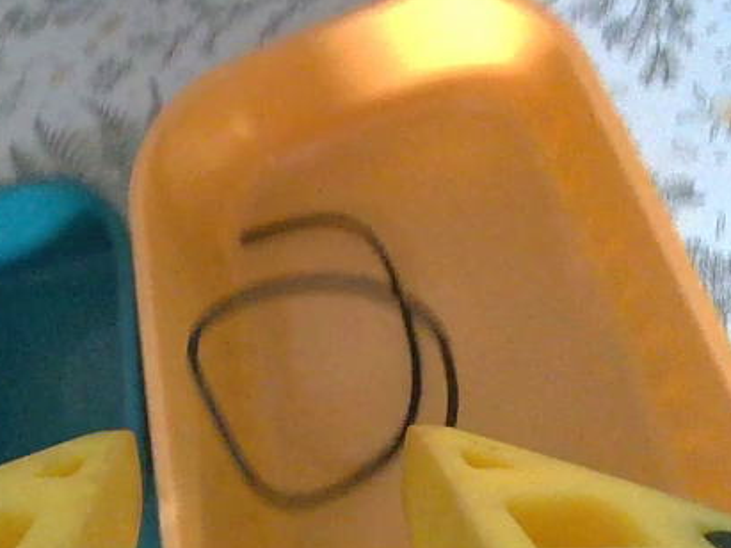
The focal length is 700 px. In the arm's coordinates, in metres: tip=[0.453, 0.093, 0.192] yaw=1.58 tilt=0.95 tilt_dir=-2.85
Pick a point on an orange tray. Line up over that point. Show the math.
Orange tray: pixel (525, 128)
Going straight down, the gripper lands at: (449, 506)
Offset right in the image ≈ 0.049 m
Offset up in the image ≈ 0.134 m
Image right, in the arm's axes = (cos(yaw), sin(yaw)) = (cos(1.58), sin(1.58)) = (-0.009, 1.000)
Image up, in the arm's axes = (-sin(yaw), cos(yaw)) = (-1.000, -0.009)
Move = offset right × image right + offset up × image up = 0.049 × (-0.009, 1.000) + 0.134 × (-1.000, -0.009) = (-0.134, 0.048) m
Target = tip + move = (0.453, 0.093) + (-0.134, 0.048) = (0.319, 0.141) m
Length of the move = √((-0.134)² + 0.048²) = 0.142 m
Lined up already (within 0.02 m)? 0.142 ≥ 0.02, so no
